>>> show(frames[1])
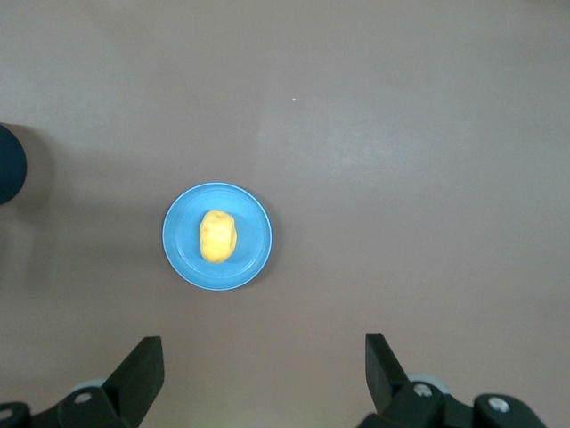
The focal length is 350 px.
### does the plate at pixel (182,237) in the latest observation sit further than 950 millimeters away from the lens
Nope

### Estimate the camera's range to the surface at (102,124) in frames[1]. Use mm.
The surface at (102,124) in frames[1] appears at a camera distance of 622 millimeters.

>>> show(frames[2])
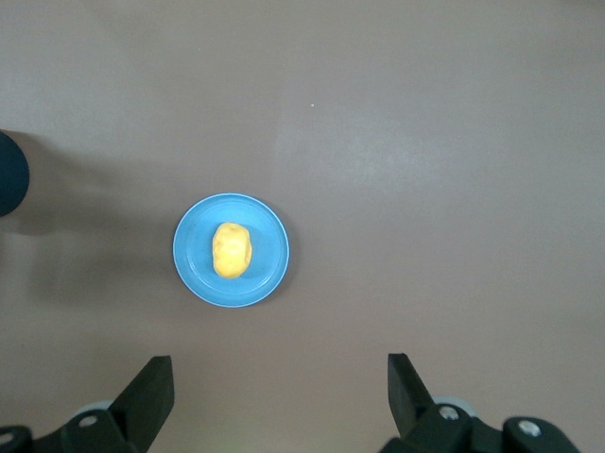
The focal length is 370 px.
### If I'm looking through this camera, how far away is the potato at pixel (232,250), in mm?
In this image, the depth of the potato at pixel (232,250) is roughly 590 millimeters.

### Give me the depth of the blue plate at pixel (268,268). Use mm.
The camera depth at the blue plate at pixel (268,268) is 642 millimeters.

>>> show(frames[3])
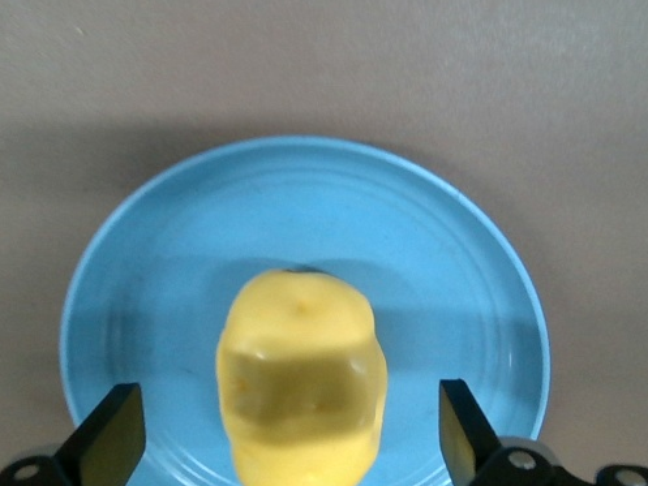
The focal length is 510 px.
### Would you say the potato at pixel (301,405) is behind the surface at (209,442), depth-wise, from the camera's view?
Nope

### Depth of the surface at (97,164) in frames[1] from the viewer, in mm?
The surface at (97,164) in frames[1] lies at roughly 631 millimeters from the camera.

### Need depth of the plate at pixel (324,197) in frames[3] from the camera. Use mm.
The depth of the plate at pixel (324,197) in frames[3] is 200 millimeters.

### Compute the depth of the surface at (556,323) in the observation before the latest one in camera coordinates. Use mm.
The camera's distance to the surface at (556,323) in the observation before the latest one comes out to 659 millimeters.

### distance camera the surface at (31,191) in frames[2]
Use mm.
The camera sees the surface at (31,191) in frames[2] at a depth of 635 millimeters.

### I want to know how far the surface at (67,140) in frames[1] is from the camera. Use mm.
Relative to the camera, the surface at (67,140) in frames[1] sits at a depth of 626 millimeters.

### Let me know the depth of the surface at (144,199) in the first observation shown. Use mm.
The estimated depth of the surface at (144,199) in the first observation shown from the camera is 638 millimeters.

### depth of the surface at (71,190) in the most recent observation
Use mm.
The image puts the surface at (71,190) in the most recent observation at a depth of 215 millimeters.

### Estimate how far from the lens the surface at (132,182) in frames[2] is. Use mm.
Along the camera's viewing axis, the surface at (132,182) in frames[2] is 633 millimeters out.

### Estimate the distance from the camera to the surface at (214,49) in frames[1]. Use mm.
The z-distance from the camera to the surface at (214,49) in frames[1] is 606 millimeters.

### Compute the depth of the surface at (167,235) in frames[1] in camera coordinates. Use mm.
Seen from the camera, the surface at (167,235) in frames[1] lies at a depth of 629 millimeters.

